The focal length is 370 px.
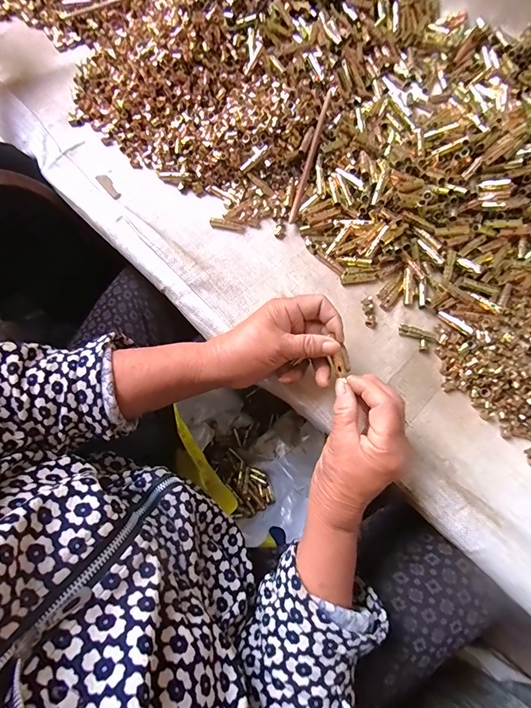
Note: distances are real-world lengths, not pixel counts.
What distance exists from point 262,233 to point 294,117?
152mm

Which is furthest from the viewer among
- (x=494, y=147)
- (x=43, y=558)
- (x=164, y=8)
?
(x=164, y=8)

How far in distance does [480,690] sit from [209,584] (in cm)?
48.6

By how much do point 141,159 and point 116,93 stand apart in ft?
0.34

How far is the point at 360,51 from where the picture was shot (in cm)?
53.5

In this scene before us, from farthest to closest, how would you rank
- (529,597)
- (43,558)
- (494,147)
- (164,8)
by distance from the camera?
(164,8)
(494,147)
(529,597)
(43,558)

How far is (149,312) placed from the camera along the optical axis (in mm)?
466

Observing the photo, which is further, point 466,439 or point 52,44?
point 52,44

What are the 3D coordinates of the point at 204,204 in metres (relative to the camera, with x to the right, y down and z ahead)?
(-0.075, -0.184, 0.457)

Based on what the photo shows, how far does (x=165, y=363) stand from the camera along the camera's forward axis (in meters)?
0.33

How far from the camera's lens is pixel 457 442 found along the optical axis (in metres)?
0.36

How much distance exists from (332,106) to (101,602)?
558 mm

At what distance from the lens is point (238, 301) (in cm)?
41.1

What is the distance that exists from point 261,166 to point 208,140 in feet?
0.24

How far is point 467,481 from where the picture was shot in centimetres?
35.4

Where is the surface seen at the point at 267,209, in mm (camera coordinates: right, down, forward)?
(2, -176, 452)

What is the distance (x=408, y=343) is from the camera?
0.40 metres

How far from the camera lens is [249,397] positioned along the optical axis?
2.179 ft

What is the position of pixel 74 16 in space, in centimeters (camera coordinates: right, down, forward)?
(-28.8, -50.9, 56.0)

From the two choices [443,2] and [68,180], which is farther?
[443,2]

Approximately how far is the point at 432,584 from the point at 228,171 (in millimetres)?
490

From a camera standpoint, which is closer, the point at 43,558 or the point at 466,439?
the point at 43,558

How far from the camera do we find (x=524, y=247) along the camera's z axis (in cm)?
43.4
